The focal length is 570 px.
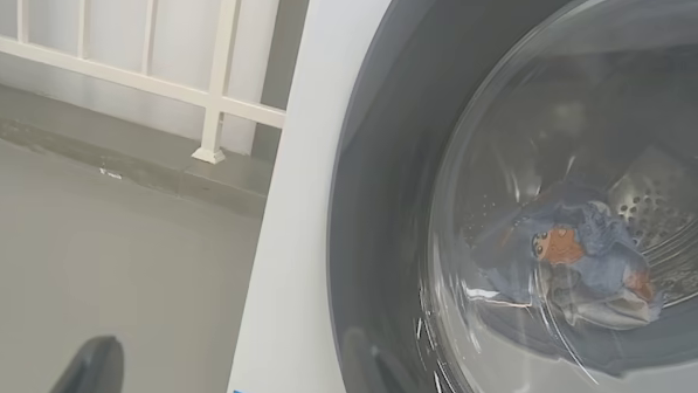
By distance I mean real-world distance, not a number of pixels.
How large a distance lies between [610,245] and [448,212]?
0.553ft

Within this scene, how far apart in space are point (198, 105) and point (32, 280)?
64.9 centimetres

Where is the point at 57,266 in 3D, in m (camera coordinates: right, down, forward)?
(-0.549, 0.128, 1.012)

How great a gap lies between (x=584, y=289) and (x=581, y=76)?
0.655 ft

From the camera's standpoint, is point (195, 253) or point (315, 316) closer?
point (315, 316)

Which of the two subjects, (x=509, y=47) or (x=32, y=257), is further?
(x=32, y=257)

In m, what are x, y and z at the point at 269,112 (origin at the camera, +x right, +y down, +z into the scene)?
(-0.197, -0.201, 1.448)

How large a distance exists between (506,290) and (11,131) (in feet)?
4.729

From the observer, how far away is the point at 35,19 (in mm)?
1457

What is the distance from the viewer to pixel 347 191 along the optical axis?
0.502 m

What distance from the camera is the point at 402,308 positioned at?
52.4 centimetres

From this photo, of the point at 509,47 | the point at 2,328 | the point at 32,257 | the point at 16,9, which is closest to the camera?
the point at 509,47

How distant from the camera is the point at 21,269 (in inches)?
38.02

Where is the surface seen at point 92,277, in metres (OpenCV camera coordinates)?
(-0.475, 0.149, 1.005)

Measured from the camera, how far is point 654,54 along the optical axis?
1.620 ft

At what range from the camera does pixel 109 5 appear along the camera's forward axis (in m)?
1.411

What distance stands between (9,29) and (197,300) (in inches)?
39.34

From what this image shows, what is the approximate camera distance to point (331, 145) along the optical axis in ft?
1.716

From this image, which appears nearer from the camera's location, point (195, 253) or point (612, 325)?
point (612, 325)

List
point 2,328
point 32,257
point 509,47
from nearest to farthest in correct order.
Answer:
point 509,47
point 2,328
point 32,257

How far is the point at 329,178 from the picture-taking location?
531 mm

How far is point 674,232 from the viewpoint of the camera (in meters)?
0.568

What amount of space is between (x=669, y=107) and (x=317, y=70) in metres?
0.284
